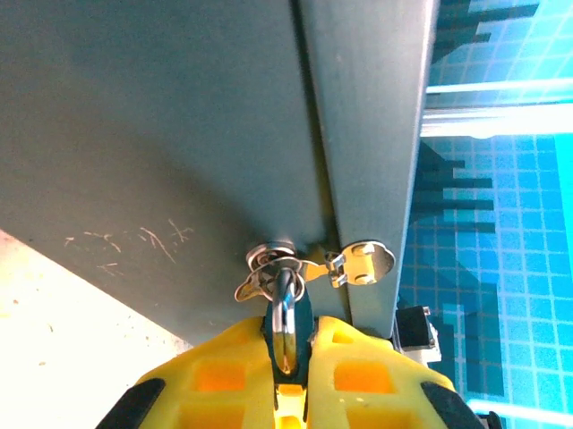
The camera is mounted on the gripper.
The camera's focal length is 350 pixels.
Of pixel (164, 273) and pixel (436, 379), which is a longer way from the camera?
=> pixel (164, 273)
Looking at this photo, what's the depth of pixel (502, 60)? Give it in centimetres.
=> 54.7 cm
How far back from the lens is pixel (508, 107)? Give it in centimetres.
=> 64.3 cm
